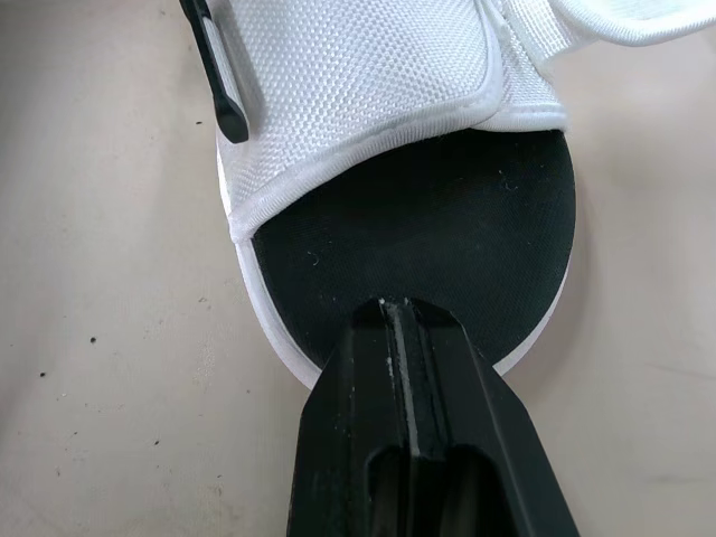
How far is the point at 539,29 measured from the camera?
114 millimetres

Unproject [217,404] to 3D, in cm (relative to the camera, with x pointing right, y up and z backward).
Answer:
(-3.7, -3.5, -11.4)

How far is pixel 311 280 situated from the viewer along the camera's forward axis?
101mm

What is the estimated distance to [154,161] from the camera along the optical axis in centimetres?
15.1

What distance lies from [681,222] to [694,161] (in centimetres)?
3.1

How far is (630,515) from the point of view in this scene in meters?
0.108

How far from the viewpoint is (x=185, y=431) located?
0.361ft

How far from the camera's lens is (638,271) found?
0.143 metres

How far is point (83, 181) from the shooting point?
0.475ft

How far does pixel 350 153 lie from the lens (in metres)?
0.092

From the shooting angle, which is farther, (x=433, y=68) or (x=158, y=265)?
(x=158, y=265)

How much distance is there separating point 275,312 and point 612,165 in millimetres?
139

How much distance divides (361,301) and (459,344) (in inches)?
1.34

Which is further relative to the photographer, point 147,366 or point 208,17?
point 147,366

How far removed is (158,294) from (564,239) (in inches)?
4.55

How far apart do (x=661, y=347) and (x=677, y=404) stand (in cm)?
1.7

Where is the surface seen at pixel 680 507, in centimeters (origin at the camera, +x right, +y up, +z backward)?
(8.2, -6.1, -11.0)

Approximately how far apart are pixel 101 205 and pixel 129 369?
0.058 meters

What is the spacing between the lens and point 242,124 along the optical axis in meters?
0.092

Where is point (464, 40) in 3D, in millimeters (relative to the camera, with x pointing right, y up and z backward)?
(26, 56, -106)

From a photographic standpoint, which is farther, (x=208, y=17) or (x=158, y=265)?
(x=158, y=265)
